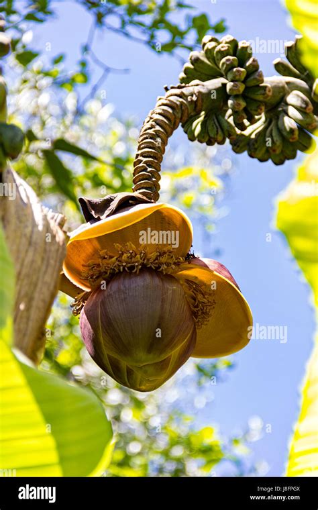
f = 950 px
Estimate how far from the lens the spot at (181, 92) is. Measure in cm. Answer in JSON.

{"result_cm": 152}

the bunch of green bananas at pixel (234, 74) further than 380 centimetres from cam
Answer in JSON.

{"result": false}

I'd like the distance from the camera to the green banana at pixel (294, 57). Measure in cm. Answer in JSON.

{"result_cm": 171}

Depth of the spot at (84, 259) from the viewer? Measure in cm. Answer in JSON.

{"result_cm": 147}

